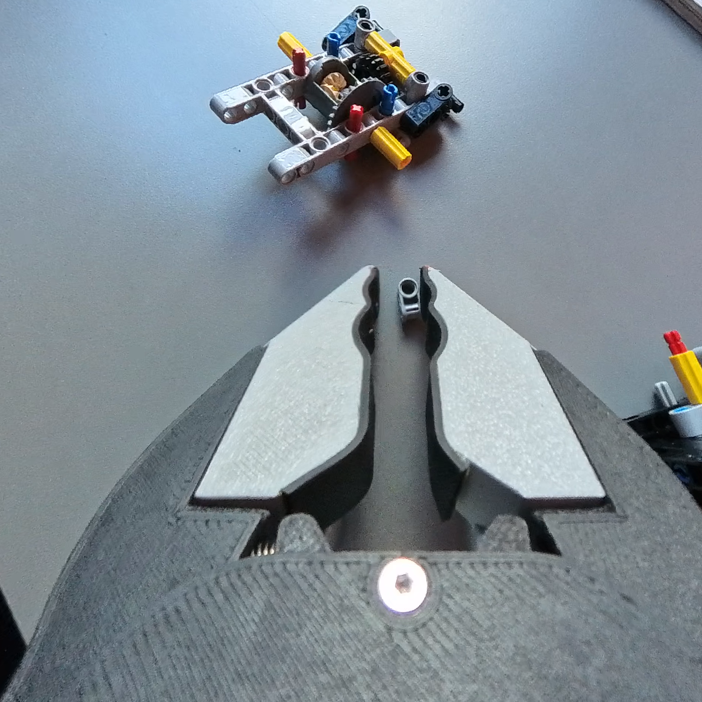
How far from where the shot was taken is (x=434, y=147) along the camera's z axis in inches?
6.21

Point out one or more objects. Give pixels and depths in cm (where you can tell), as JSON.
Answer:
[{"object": "small grey-framed gear assembly", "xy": [337, 96], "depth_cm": 14.2}, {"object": "small grey connector", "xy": [409, 297]}]

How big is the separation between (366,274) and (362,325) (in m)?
0.03

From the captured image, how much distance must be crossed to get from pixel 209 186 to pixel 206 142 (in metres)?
0.02

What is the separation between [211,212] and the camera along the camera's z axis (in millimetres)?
161

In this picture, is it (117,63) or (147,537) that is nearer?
(147,537)

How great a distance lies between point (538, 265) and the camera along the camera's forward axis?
14.7cm

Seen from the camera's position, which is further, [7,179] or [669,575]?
[7,179]

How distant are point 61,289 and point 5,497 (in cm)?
7.0

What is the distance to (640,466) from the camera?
2.58 inches

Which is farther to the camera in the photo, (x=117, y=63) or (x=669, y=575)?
(x=117, y=63)

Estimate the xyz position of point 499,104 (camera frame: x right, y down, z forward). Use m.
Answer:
(0.065, -0.108, 0.158)

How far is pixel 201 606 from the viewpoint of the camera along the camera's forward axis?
5.4cm

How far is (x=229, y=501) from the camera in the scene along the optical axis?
0.07 meters

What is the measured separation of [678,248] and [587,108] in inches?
2.86

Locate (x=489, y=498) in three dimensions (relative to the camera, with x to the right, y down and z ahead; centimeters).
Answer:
(2.4, 2.4, 6.8)

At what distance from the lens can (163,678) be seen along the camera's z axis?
0.05 metres

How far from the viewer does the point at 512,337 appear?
95mm
